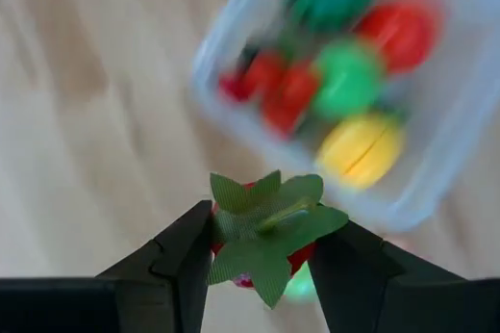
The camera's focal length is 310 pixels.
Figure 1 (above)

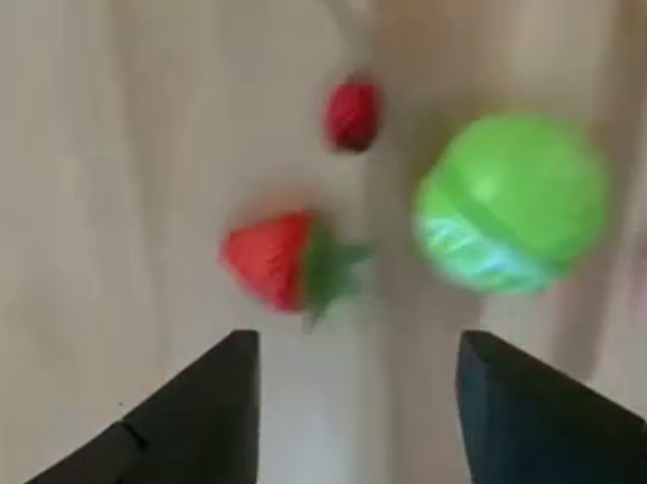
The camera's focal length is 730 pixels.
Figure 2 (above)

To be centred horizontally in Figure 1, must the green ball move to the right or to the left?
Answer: Left
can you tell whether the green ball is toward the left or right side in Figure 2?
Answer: Right
